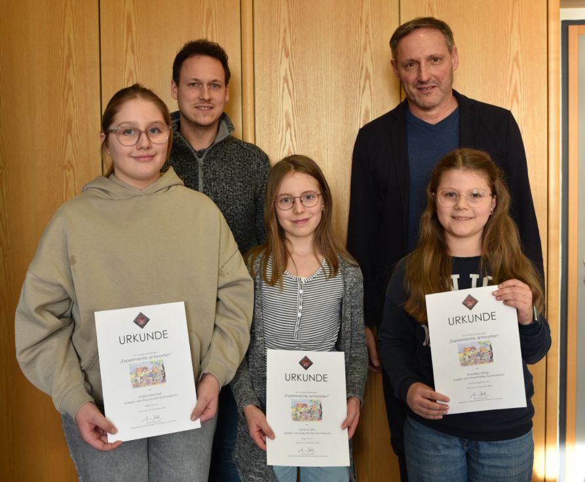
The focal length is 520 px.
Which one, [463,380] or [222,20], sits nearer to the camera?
[463,380]

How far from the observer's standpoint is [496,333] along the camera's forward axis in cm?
156

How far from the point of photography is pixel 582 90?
9.93 feet

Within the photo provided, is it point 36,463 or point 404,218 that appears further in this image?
point 36,463

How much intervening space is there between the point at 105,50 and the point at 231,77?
25.1 inches

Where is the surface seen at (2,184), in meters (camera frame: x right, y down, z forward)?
(-1.46, -0.28, 2.64)

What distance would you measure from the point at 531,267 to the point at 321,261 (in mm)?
722

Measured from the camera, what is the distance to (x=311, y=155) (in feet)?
8.64

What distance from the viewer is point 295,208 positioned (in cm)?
192

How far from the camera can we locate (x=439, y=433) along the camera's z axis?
1.65 m

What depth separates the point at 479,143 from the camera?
2.22 metres

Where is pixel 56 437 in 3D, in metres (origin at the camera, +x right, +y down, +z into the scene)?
(-1.21, 1.00, 2.68)

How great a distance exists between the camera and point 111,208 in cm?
164

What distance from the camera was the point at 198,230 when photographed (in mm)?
1728

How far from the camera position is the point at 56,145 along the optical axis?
262 cm

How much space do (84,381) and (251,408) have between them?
0.55 m

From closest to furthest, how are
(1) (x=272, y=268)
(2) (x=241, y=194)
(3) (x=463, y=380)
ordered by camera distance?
(3) (x=463, y=380), (1) (x=272, y=268), (2) (x=241, y=194)

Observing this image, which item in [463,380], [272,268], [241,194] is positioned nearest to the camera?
[463,380]

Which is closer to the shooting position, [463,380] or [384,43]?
[463,380]

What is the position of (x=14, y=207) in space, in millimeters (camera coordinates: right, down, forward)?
(-1407, -169, 2641)

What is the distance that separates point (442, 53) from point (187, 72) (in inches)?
42.9

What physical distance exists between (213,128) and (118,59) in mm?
700

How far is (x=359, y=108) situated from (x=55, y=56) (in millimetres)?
1539
